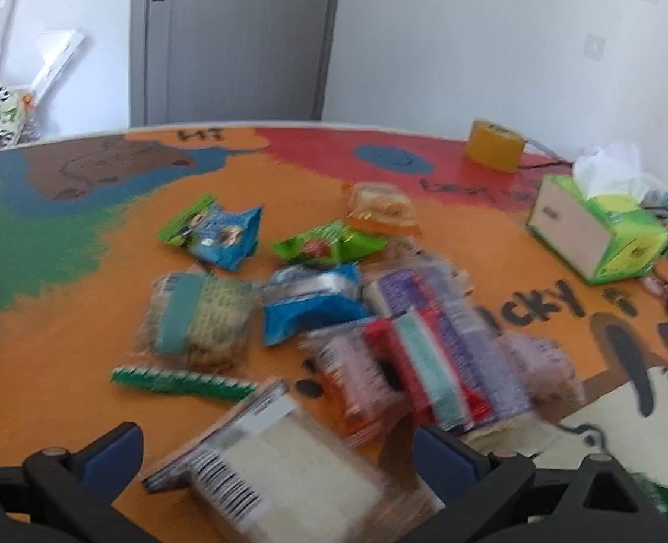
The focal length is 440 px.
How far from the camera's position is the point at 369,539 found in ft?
0.404

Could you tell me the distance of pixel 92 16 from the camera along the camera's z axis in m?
1.337

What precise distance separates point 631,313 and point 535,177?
29.7 cm

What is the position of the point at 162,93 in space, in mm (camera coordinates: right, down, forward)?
(-690, -768, 1661)

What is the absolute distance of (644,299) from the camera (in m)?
0.351

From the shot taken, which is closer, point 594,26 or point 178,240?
point 178,240

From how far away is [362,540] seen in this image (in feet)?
0.400

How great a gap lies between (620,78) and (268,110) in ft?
5.039

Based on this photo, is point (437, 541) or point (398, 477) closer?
point (437, 541)

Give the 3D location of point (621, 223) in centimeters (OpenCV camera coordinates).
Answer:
(24.5, -4.8, 31.7)

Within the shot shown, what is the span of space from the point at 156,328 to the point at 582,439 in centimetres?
22.2

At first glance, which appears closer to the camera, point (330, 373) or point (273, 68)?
point (330, 373)

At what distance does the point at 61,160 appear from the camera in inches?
14.83

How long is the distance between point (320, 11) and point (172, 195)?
5.828 ft

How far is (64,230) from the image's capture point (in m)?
0.271

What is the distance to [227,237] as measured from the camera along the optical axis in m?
0.259

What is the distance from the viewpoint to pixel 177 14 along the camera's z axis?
1496mm
